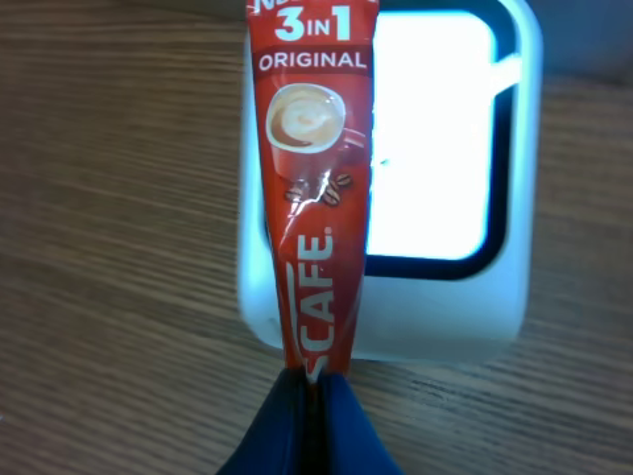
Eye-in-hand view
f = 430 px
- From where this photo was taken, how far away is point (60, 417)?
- 7.4 inches.
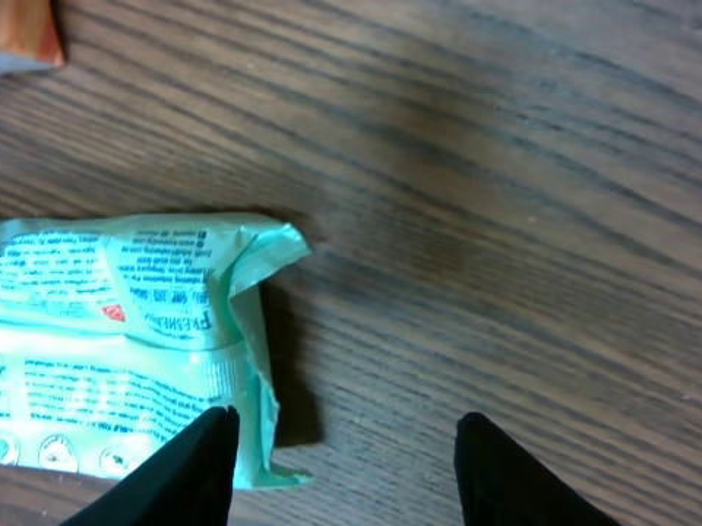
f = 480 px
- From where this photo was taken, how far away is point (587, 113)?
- 4.1 inches.
